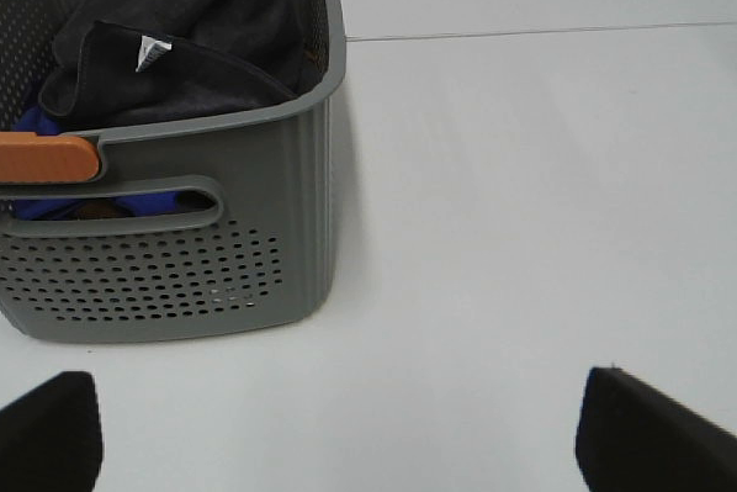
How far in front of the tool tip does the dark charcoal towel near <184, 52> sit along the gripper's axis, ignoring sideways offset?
15.4 inches
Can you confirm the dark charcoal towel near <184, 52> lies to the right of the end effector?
nope
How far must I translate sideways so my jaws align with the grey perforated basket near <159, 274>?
4.1 inches to the left
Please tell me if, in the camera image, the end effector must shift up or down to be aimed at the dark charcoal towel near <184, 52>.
up
